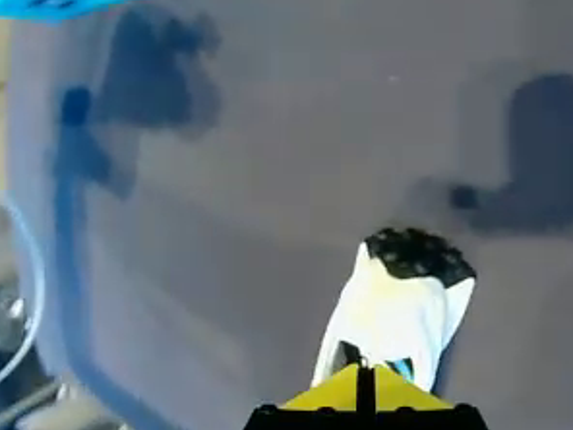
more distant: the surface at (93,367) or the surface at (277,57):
the surface at (93,367)
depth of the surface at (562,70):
21.8 cm
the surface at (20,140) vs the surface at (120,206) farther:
the surface at (20,140)
